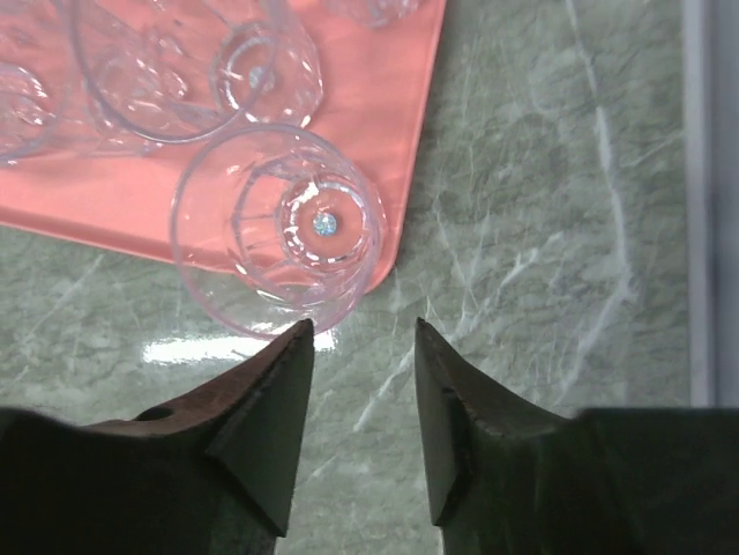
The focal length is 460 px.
Check the distance from my fingertips to the pink tray at (109, 202). Measure in millimetres. Tell me briefly.
Answer:
Right now, the pink tray at (109, 202) is 217 millimeters from the gripper tips.
